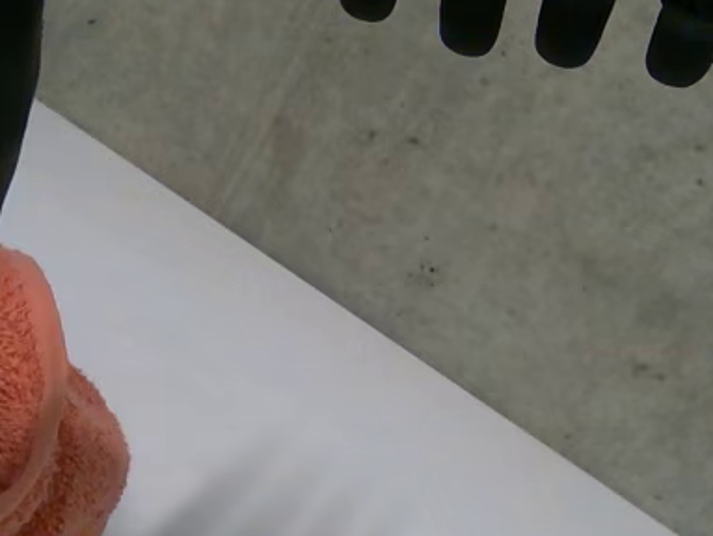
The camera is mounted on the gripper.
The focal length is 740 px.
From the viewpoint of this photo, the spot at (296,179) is 70 centimeters away.
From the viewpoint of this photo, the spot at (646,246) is 63 centimeters away.
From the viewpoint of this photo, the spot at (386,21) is 66 centimeters away.
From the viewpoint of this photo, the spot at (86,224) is 55 centimeters away.
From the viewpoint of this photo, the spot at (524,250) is 65 centimeters away.
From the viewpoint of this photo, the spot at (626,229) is 63 centimeters away.
